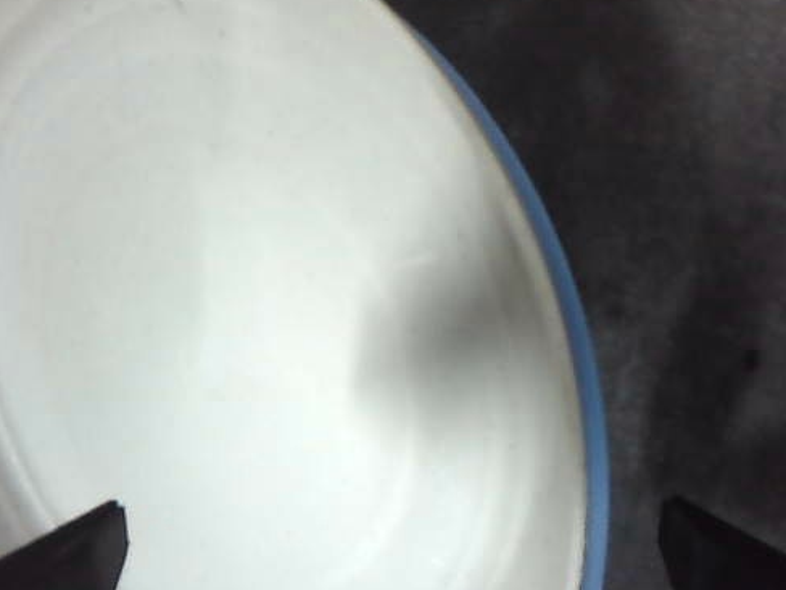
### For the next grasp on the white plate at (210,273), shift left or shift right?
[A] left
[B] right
A

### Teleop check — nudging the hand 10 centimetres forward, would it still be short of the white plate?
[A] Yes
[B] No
B

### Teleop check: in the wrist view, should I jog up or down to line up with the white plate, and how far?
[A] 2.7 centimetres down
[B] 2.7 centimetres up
B

